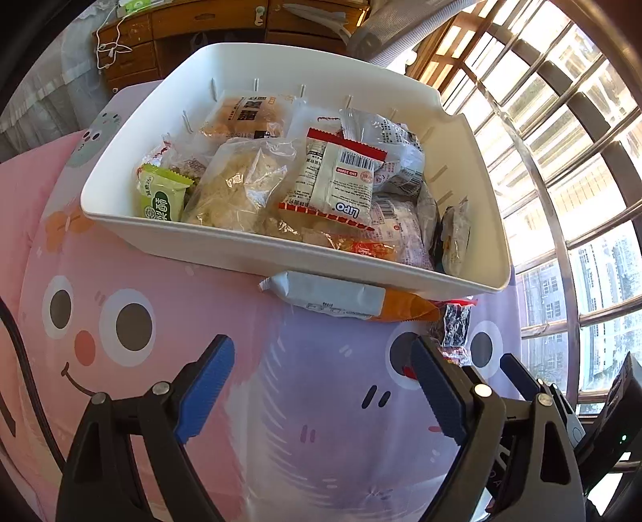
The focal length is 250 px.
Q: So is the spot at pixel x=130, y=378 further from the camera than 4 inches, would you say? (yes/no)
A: Yes.
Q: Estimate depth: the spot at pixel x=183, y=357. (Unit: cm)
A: The depth is 16.7 centimetres.
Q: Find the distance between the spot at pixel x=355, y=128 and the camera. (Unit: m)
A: Looks like 0.196 metres.
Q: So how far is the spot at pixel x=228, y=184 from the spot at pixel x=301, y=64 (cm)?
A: My estimate is 19.1 centimetres.
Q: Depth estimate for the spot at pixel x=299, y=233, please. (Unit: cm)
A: I'd estimate 17.3 centimetres.
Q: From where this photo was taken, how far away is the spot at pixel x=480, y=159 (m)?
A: It's roughly 0.183 metres from the lens.
